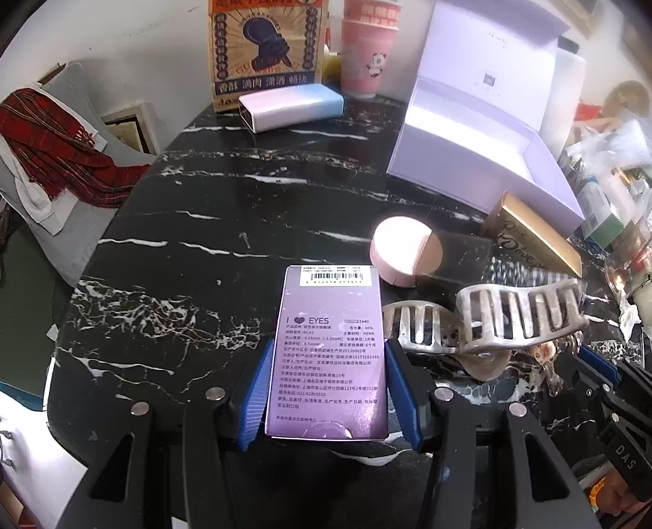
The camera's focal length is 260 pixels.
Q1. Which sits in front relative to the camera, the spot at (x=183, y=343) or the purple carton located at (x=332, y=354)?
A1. The purple carton located at (x=332, y=354).

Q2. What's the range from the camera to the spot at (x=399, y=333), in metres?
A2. 0.137 metres.

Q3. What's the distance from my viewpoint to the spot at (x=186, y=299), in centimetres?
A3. 16.1 centimetres.

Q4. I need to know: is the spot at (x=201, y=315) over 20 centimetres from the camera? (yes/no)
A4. No.

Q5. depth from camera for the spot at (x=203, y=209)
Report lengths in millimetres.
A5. 205 millimetres.

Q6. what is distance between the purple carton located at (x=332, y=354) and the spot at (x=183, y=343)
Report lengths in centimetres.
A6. 10.0 centimetres.

